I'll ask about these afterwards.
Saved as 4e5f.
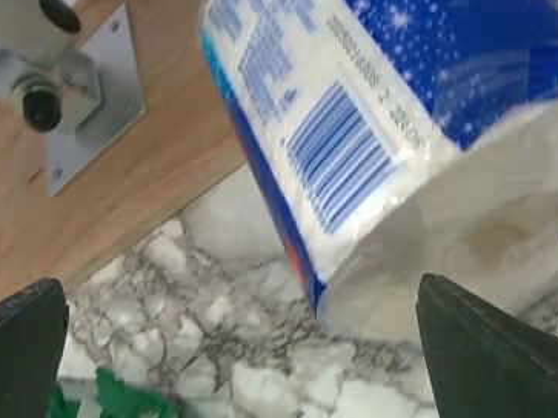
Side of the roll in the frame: right.
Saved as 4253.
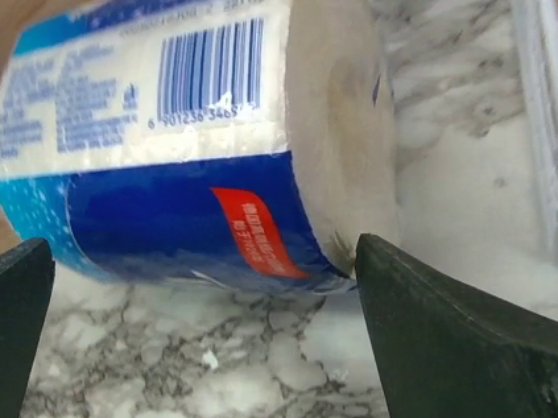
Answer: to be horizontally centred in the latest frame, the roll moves right.
